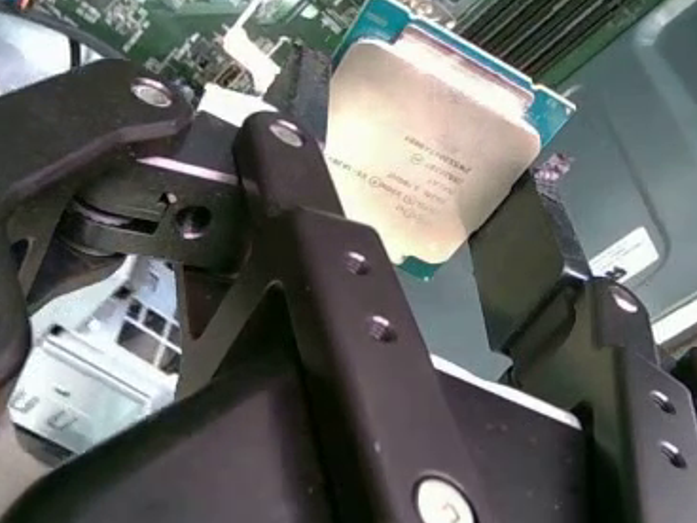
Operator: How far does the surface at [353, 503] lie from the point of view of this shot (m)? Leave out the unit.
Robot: 0.065
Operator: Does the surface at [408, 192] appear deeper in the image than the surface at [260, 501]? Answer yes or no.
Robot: yes
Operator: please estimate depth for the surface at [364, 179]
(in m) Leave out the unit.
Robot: 0.147
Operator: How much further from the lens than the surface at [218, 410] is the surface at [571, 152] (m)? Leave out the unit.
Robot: 0.211
